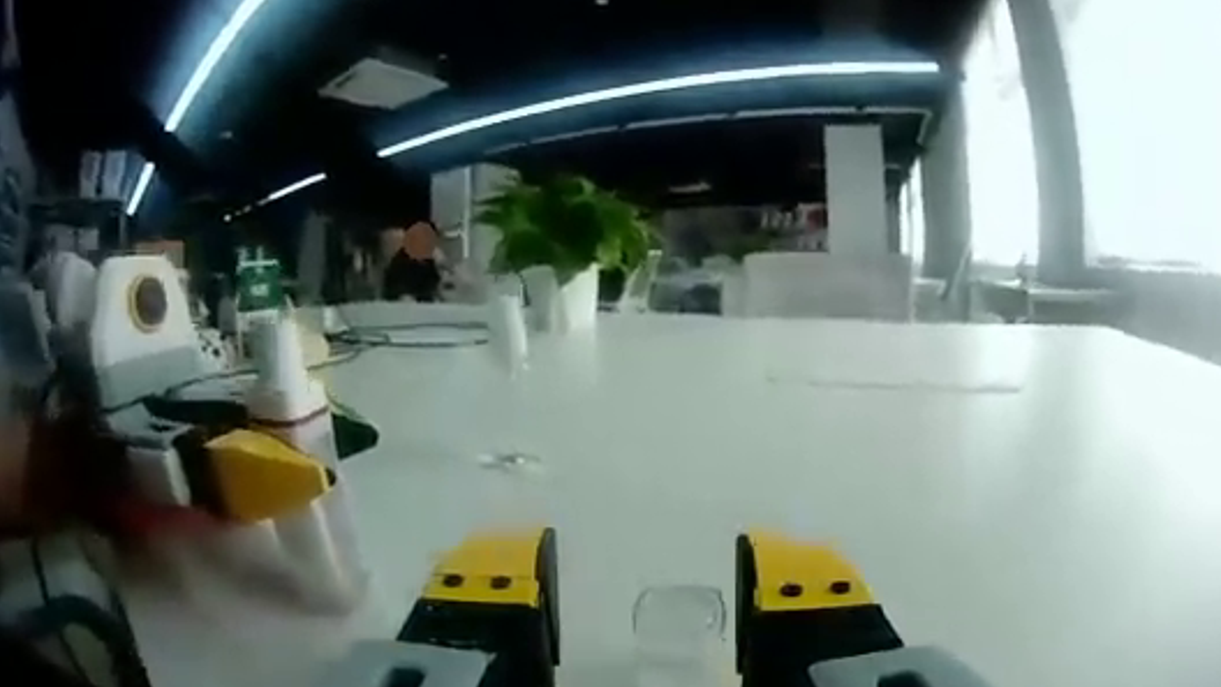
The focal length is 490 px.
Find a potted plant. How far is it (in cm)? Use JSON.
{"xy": [563, 230], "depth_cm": 89.1}
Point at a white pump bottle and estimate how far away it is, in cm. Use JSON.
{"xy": [317, 551], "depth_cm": 13.3}
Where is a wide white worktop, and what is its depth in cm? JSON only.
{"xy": [1014, 473], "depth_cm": 25.1}
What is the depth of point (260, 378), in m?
0.127
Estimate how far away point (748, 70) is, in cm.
367.9
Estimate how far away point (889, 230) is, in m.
4.917
